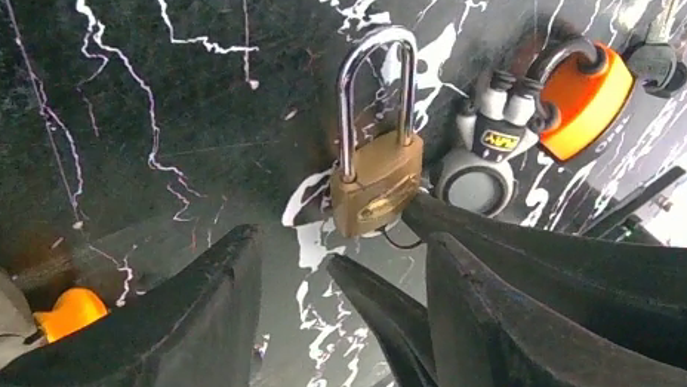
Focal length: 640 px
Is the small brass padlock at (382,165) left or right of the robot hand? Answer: Right
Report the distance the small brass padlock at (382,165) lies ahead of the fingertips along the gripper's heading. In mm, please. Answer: Approximately 38 mm
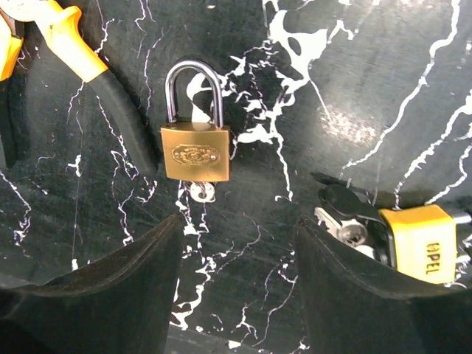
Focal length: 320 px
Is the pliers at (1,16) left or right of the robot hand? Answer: Left
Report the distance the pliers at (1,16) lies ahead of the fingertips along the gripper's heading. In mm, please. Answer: Approximately 70 mm
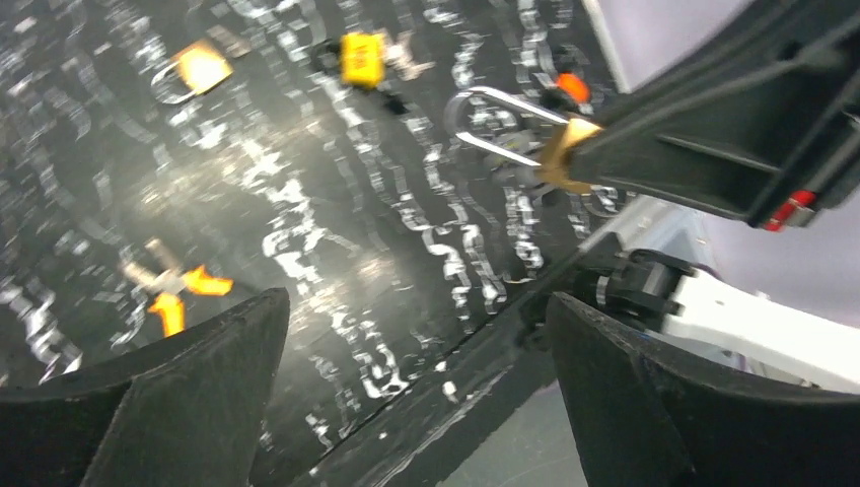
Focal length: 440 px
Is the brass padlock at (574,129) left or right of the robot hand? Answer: Right
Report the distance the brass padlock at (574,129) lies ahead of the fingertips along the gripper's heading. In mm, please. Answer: Approximately 70 mm
